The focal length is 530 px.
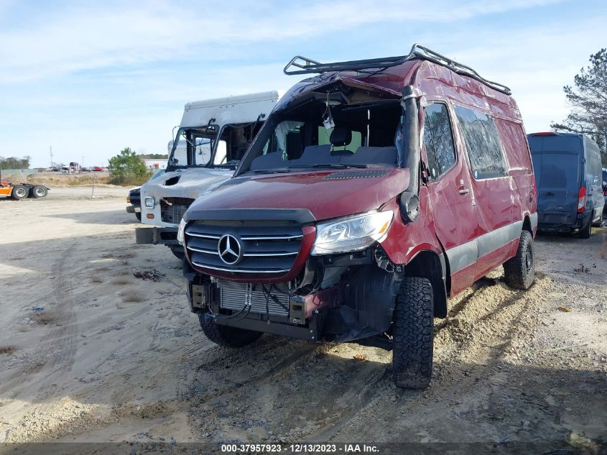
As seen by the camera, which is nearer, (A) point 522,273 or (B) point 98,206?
(A) point 522,273

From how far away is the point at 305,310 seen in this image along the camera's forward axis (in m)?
3.64

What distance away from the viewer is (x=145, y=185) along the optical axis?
30.3 ft

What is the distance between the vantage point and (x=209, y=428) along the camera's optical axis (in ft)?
12.3

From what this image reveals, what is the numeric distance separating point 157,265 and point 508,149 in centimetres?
637

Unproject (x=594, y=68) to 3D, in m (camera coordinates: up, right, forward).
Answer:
(8.25, 15.11, 27.75)

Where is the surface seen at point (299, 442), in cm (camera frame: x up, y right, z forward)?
(-142, -2, 354)

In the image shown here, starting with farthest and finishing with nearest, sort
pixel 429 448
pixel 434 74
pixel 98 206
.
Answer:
pixel 98 206 > pixel 434 74 > pixel 429 448

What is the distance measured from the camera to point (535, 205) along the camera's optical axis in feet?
26.6

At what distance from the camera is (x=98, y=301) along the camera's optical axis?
7.29 m

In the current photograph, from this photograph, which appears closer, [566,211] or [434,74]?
[434,74]

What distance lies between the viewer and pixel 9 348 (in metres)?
5.41

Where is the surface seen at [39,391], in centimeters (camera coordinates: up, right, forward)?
(-136, -219, 443)

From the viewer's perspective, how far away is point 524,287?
24.1 feet

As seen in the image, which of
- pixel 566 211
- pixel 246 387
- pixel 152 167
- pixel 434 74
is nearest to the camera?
pixel 246 387

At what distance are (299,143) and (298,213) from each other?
1.82m

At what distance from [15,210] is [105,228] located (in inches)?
320

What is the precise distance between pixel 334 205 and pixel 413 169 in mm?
926

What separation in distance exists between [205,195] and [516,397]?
2953 millimetres

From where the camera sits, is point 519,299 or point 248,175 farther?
point 519,299

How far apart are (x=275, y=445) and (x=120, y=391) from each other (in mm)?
1617

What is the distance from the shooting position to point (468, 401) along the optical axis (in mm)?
4031

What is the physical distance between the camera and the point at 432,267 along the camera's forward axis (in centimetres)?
451
